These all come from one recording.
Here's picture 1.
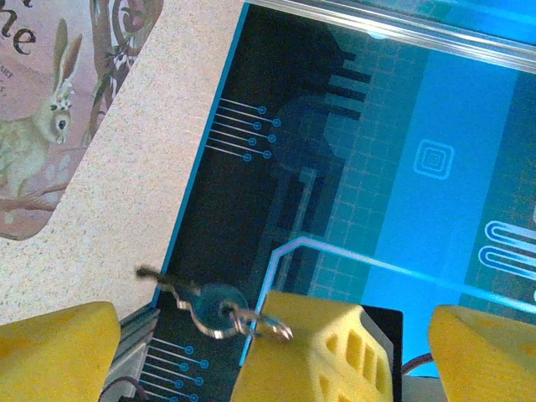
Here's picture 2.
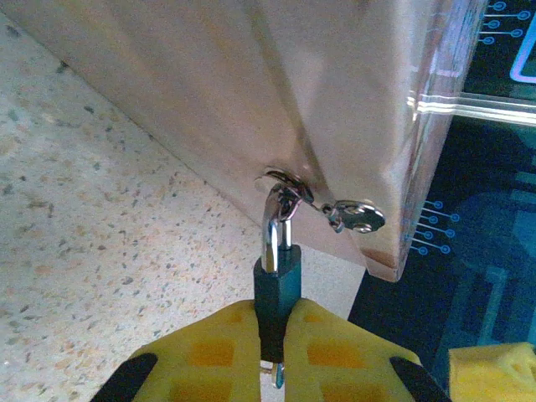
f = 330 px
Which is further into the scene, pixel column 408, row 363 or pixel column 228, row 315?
pixel column 228, row 315

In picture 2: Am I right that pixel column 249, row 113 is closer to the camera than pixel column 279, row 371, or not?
yes

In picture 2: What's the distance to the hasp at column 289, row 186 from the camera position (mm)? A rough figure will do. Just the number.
79

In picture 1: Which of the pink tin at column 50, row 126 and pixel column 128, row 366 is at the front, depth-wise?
pink tin at column 50, row 126

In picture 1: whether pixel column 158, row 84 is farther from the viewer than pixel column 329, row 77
no

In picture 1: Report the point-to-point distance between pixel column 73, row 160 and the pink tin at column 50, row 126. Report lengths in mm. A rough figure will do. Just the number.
26

